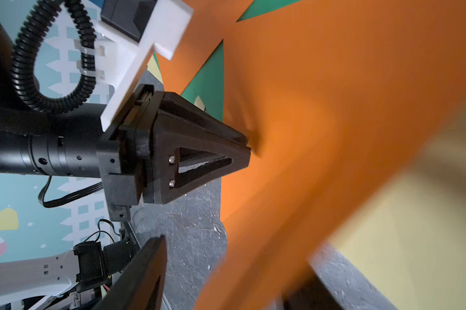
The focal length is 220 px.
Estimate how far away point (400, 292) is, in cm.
11.4
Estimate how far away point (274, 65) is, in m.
0.168
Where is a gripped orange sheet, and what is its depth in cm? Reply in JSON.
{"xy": [405, 35], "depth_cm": 10.5}
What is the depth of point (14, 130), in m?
0.138
